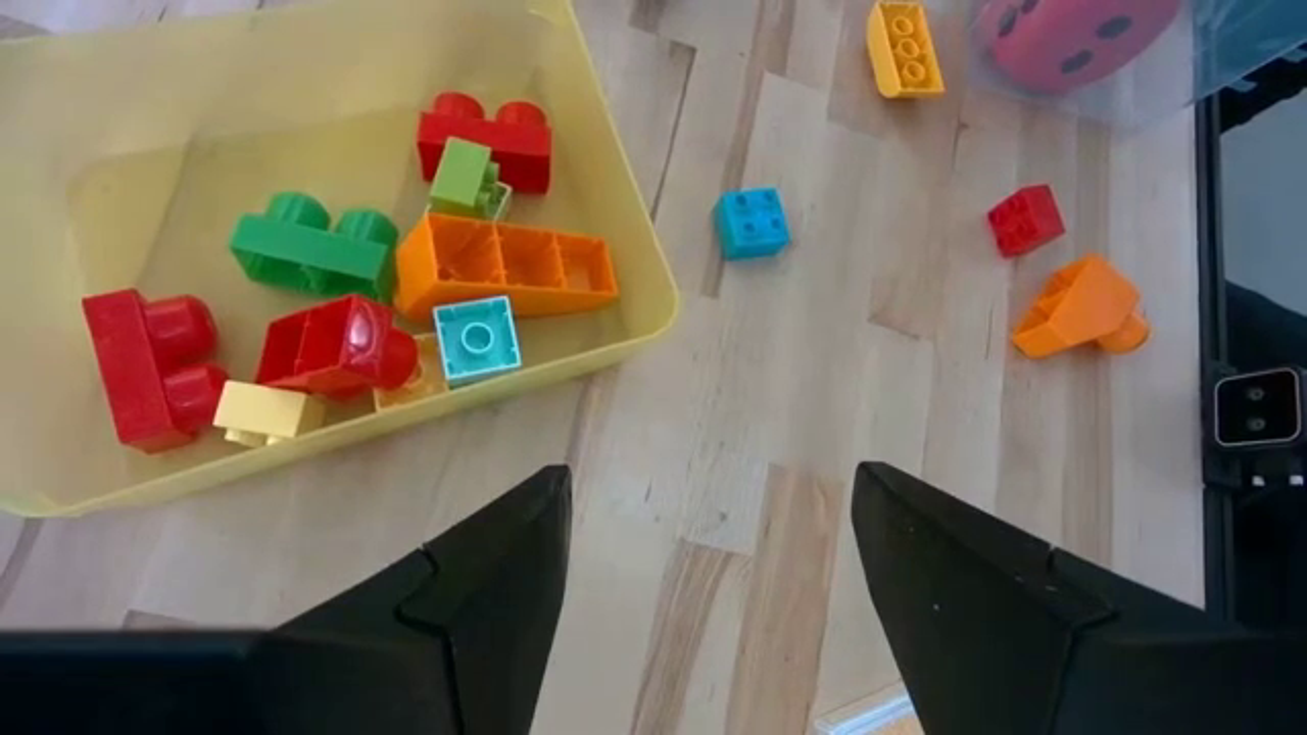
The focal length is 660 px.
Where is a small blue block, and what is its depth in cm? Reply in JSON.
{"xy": [474, 323], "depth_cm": 28.8}
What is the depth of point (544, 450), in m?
0.325
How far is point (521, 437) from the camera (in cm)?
32.4
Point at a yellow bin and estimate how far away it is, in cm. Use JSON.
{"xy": [178, 119], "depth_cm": 32.0}
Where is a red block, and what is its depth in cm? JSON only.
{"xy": [152, 335], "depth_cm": 27.6}
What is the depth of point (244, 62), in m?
0.305
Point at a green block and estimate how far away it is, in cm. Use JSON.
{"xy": [307, 258], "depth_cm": 29.0}
